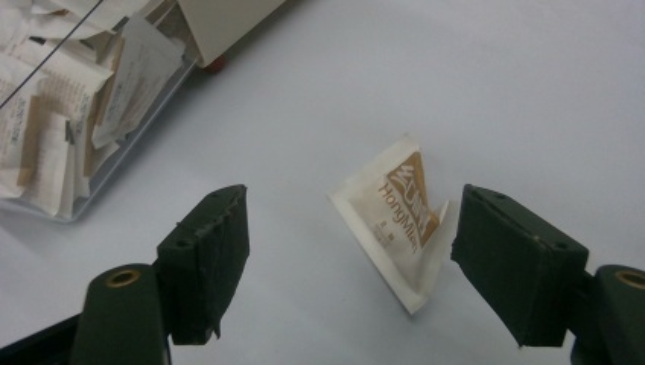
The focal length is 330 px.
[request] Compute the norm of the vector from the spot at (486, 52) to the spot at (431, 259).
A: 83 millimeters B: 158 millimeters
[reply] B: 158 millimeters
[request] Compute the norm of the vector from the spot at (595, 321) to the spot at (609, 254).
A: 223 millimeters B: 114 millimeters C: 58 millimeters D: 436 millimeters
[reply] B: 114 millimeters
[request] Compute the norm of the vector from the spot at (619, 247) to the spot at (309, 244).
A: 364 millimeters B: 224 millimeters C: 85 millimeters D: 138 millimeters
[reply] D: 138 millimeters
[request] Depth of the spot at (467, 92) from the viewer?
A: 92 millimeters B: 199 millimeters
[reply] B: 199 millimeters
[request] the spot at (595, 321) or the spot at (309, 244) nearer to camera
A: the spot at (309, 244) B: the spot at (595, 321)
[reply] B: the spot at (595, 321)
[request] Camera-to-spot at (619, 247) range?
A: 77 millimeters B: 145 millimeters
[reply] B: 145 millimeters
[request] distance from camera to the spot at (609, 254)?
A: 44 millimeters B: 80 millimeters C: 144 millimeters
[reply] C: 144 millimeters
[request] Range to the spot at (486, 52)?
A: 99 millimeters B: 215 millimeters
[reply] B: 215 millimeters
